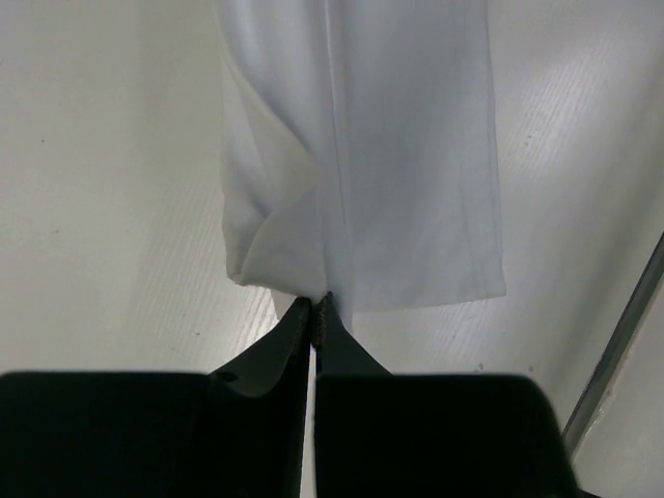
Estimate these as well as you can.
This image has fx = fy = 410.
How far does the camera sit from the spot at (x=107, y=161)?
About 28.8 cm from the camera.
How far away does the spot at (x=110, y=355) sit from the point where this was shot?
I'd estimate 30.7 cm.
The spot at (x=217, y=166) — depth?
Its depth is about 28.8 cm.
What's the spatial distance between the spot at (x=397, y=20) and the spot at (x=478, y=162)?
Straight line: 11.0 cm.
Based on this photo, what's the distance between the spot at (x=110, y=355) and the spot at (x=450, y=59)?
I'd say 32.7 cm.
